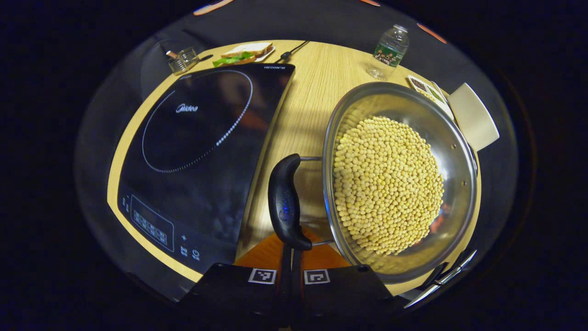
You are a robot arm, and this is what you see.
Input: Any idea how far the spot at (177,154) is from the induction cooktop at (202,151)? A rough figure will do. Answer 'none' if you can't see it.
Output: 4 cm
